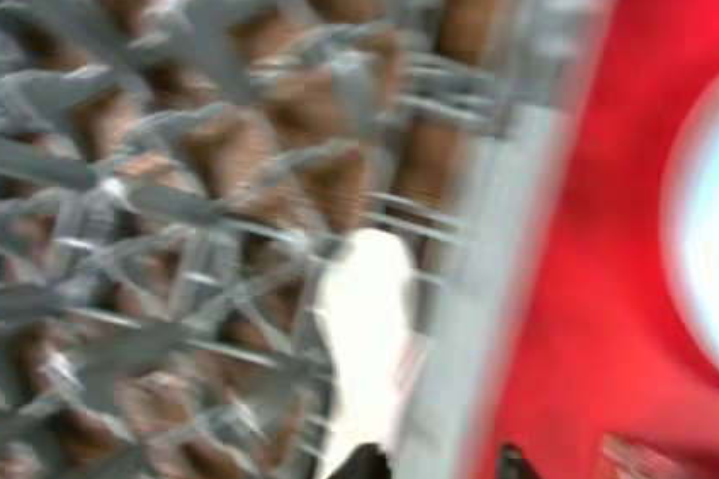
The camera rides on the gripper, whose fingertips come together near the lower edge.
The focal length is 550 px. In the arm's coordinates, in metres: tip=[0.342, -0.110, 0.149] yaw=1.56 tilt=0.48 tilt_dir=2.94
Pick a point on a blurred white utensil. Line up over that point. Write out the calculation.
Blurred white utensil: at (364, 328)
Going straight down, the gripper lands at: (406, 368)
Gap right in the picture ~ -0.016 m
Gap up in the picture ~ 0.015 m
Picture right, in the arm's axes = (cos(yaw), sin(yaw)) = (cos(1.56), sin(1.56)) = (0.011, 1.000)
Picture up, in the arm's axes = (-sin(yaw), cos(yaw)) = (-1.000, 0.011)
Move = gap right * picture right + gap up * picture up = -0.016 * (0.011, 1.000) + 0.015 * (-1.000, 0.011) = (-0.015, -0.016) m
Target = tip + move = (0.342, -0.110) + (-0.015, -0.016) = (0.327, -0.126) m
Distance to move = sqrt((-0.015)**2 + (-0.016)**2) = 0.022 m
Already lined up (within 0.02 m)? 0.022 >= 0.02, so no
